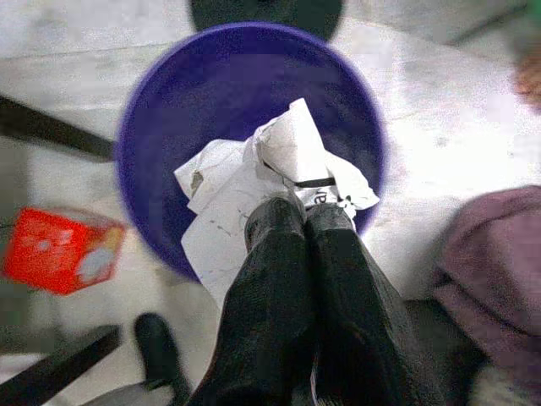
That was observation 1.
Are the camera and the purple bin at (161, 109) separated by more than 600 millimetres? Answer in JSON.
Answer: {"estimate": false}
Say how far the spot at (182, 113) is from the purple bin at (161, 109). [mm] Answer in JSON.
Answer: {"estimate_mm": 36}
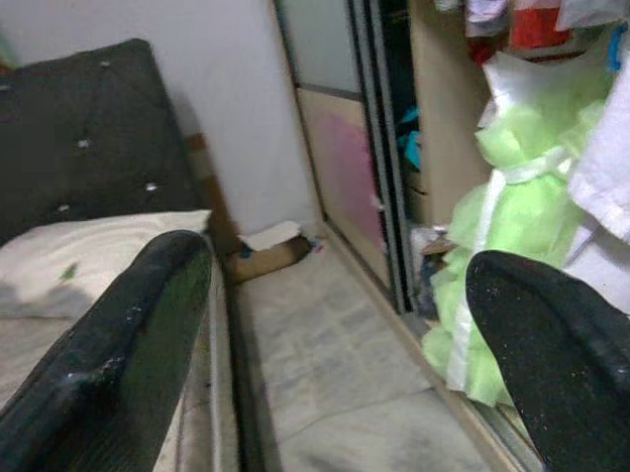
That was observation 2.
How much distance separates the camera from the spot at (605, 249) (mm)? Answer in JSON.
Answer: {"estimate_mm": 479}
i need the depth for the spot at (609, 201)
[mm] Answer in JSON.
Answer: {"estimate_mm": 438}
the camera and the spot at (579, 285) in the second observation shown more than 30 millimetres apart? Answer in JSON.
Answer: {"estimate": true}
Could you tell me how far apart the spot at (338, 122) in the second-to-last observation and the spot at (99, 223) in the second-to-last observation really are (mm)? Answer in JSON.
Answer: {"estimate_mm": 417}
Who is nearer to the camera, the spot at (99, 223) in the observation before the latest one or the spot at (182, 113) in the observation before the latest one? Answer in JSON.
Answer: {"estimate": "spot at (182, 113) in the observation before the latest one"}
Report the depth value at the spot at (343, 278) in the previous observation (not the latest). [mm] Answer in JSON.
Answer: {"estimate_mm": 61}
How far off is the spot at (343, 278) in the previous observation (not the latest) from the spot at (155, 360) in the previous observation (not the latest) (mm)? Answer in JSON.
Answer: {"estimate_mm": 617}
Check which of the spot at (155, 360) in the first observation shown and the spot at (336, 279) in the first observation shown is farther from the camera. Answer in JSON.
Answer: {"estimate": "spot at (155, 360) in the first observation shown"}
